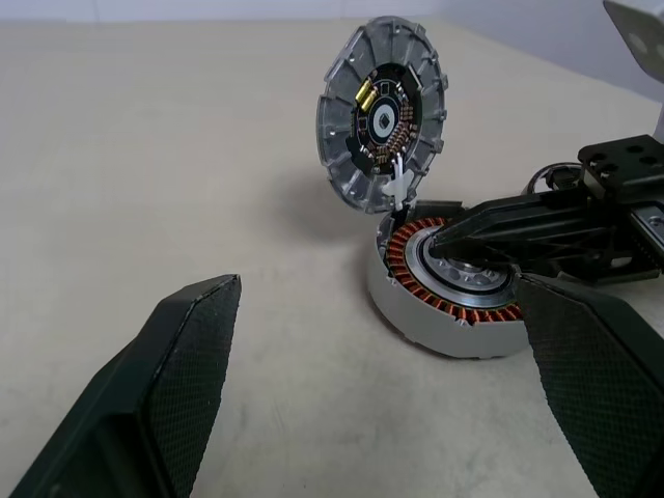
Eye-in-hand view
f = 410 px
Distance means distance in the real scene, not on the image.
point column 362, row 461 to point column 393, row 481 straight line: 1 centimetre
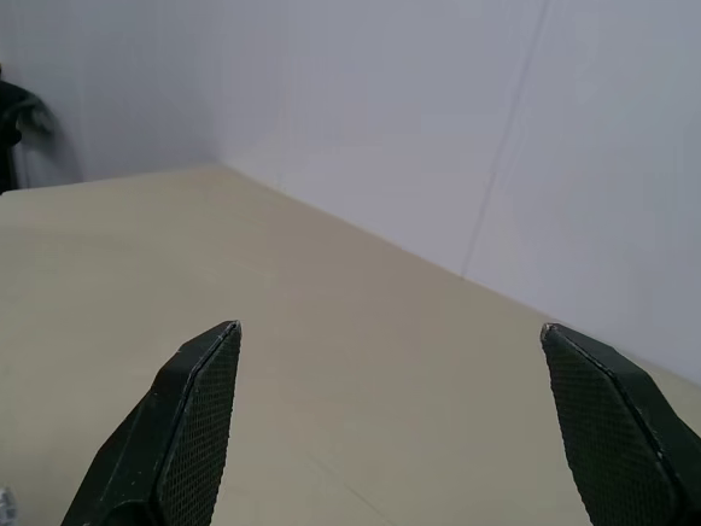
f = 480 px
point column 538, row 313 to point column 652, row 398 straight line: 57 centimetres
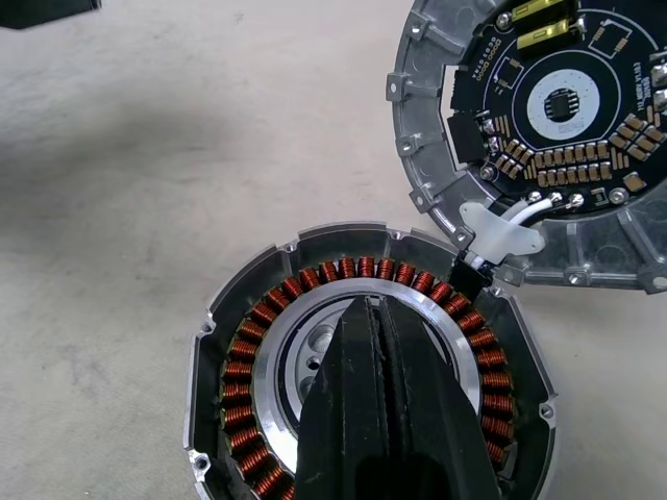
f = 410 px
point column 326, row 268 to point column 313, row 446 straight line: 6 centimetres
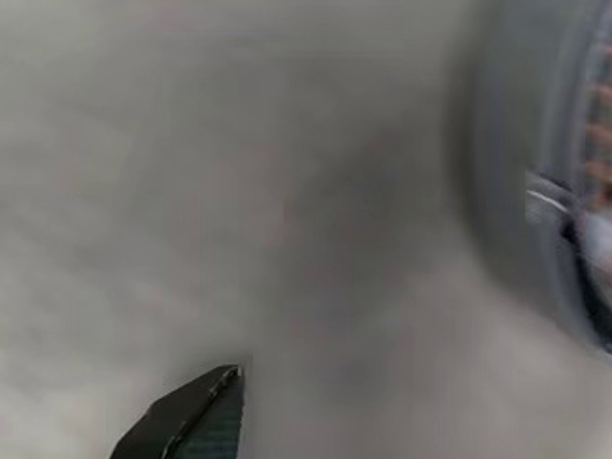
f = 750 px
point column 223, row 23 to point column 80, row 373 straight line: 5 centimetres
